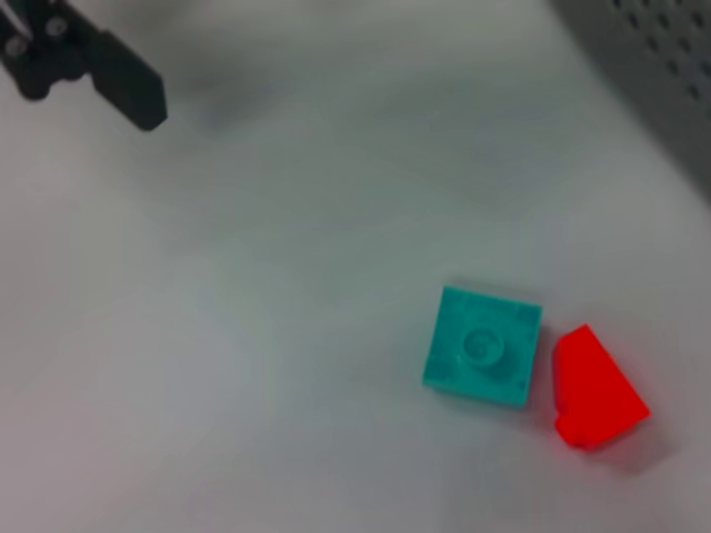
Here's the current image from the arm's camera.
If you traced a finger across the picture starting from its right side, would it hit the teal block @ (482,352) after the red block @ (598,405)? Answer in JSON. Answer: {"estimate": "yes"}
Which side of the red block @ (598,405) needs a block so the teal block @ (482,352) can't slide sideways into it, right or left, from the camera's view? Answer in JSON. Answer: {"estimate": "left"}
